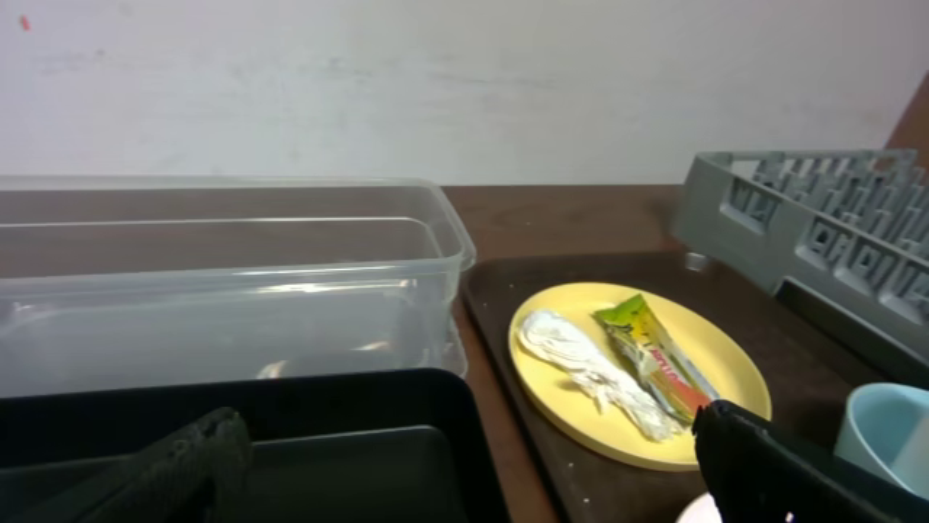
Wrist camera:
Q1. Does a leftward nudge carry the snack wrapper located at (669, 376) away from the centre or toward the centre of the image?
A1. Toward the centre

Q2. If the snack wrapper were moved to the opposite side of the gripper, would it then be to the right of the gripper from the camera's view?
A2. No

